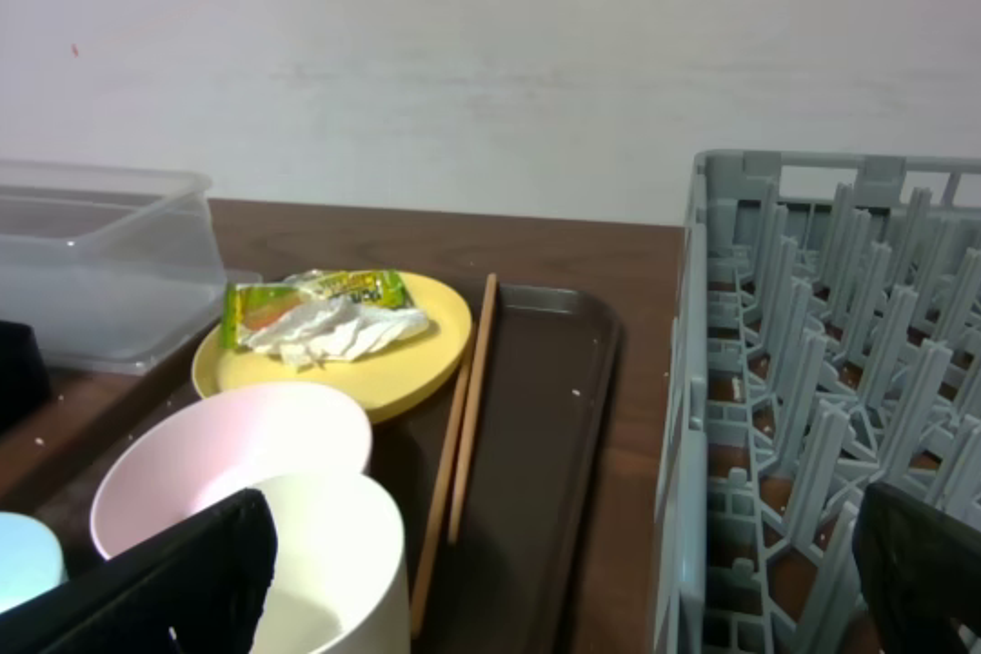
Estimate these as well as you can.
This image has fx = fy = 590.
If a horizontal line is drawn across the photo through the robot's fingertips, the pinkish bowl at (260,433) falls above it.
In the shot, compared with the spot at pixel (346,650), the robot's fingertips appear higher.
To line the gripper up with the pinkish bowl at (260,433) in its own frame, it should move 16 cm left and 11 cm down.
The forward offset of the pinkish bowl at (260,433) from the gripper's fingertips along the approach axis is 19 cm.
